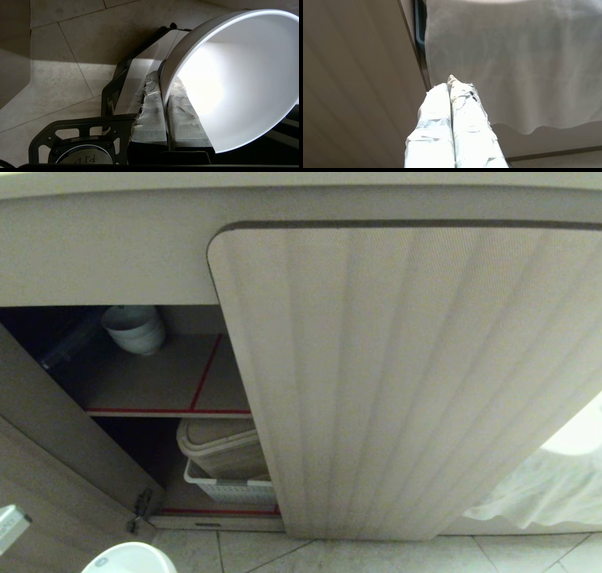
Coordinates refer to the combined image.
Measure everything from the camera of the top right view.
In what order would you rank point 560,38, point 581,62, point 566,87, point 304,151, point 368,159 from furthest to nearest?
point 368,159, point 304,151, point 566,87, point 581,62, point 560,38

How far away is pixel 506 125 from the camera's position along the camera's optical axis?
1.767ft

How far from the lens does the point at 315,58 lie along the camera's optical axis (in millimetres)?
333

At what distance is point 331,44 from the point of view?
31.8 cm

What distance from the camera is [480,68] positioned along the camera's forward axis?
0.406 meters

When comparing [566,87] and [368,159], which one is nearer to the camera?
[566,87]

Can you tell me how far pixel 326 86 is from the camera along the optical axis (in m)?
0.378

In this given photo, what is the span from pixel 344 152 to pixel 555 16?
457mm

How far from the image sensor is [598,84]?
1.513ft

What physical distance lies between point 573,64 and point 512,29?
0.117 metres

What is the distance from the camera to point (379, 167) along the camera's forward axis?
621 mm

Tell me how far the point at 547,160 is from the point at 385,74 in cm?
52.1

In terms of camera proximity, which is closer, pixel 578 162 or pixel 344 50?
pixel 344 50

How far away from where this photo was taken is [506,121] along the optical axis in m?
0.514

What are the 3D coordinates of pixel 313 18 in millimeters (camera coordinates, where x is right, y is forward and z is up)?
(-149, 287, 70)

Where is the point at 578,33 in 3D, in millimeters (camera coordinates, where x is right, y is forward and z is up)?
(162, 380, 64)

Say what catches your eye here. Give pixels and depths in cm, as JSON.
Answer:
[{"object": "white cloth", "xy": [560, 56], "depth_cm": 40.3}]

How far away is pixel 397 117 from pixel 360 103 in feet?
0.223
